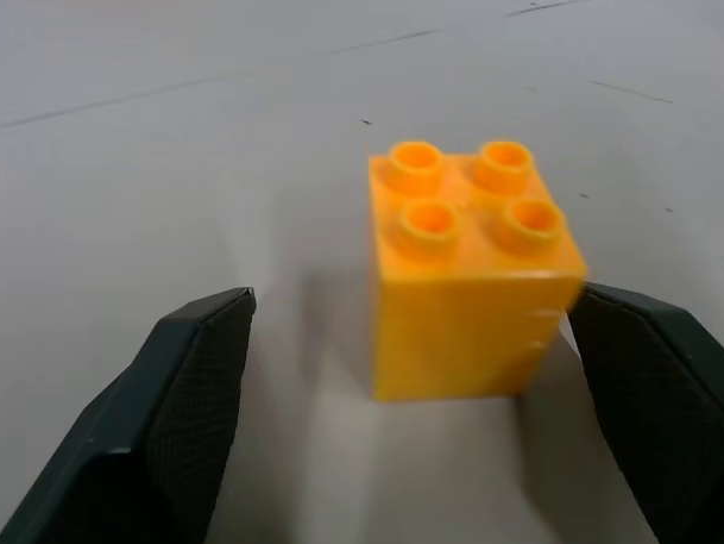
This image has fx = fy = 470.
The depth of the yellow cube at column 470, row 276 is 6.9 cm.
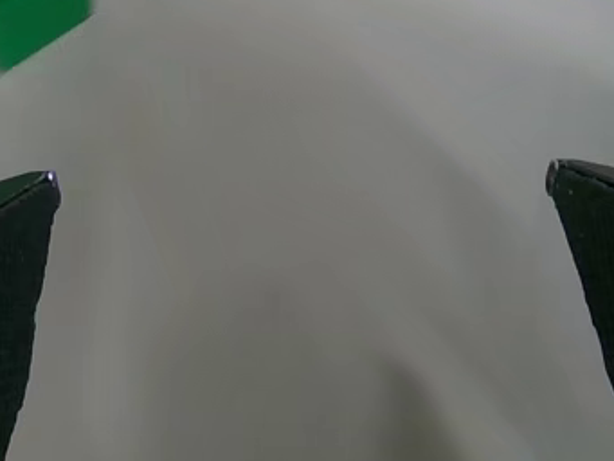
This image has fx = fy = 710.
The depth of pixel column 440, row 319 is 14.9 cm.
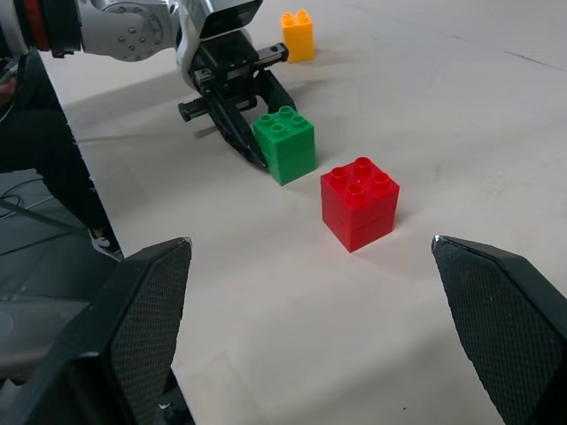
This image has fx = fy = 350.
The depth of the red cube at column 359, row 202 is 17.9 cm.
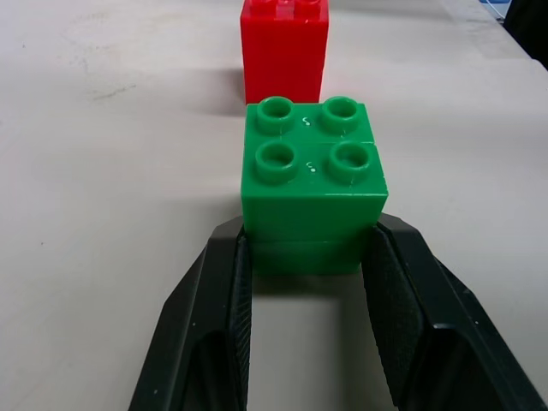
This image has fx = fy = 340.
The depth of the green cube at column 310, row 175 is 8.0 cm.
